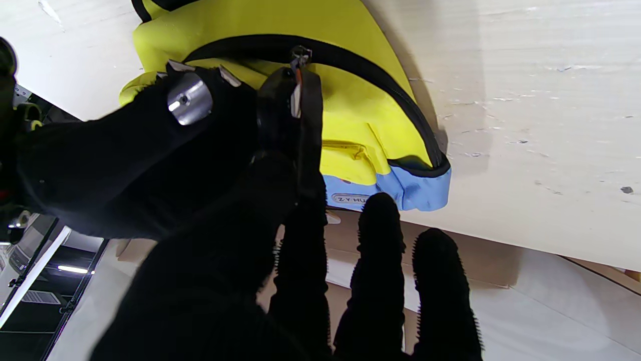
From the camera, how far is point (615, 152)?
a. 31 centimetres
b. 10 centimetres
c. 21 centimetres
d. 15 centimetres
c. 21 centimetres
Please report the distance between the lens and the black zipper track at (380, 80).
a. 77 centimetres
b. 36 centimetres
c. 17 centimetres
c. 17 centimetres
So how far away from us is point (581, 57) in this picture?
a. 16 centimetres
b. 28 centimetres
a. 16 centimetres
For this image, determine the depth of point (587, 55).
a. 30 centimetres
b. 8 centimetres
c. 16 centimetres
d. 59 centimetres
c. 16 centimetres
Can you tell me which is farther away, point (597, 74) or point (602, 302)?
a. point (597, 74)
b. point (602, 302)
b. point (602, 302)
